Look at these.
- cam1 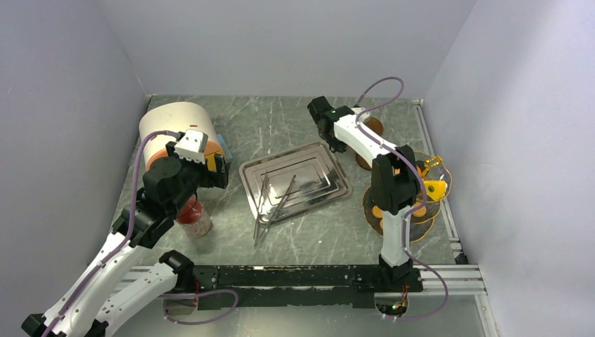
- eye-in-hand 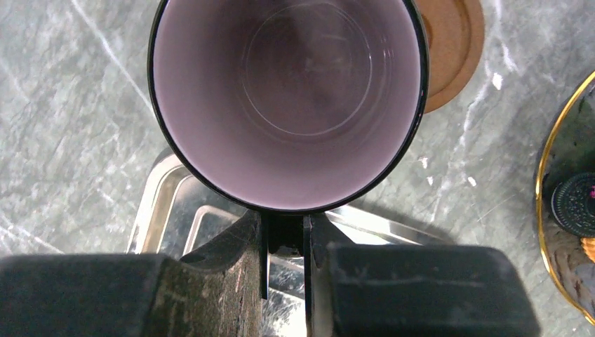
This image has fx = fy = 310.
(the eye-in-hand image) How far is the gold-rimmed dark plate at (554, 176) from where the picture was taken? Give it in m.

roughly 0.227 m

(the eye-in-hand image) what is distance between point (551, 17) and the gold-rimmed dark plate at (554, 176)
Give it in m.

roughly 0.115 m

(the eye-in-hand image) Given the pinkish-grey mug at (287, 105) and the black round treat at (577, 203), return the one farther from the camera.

the black round treat

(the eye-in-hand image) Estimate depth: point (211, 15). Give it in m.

roughly 0.113 m

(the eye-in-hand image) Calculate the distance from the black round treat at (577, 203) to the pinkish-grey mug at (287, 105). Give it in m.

roughly 0.212 m

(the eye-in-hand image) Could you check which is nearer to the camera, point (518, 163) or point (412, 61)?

point (412, 61)

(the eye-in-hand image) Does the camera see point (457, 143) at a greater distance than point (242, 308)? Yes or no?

yes

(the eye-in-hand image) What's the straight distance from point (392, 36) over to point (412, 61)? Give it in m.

roughly 0.016 m

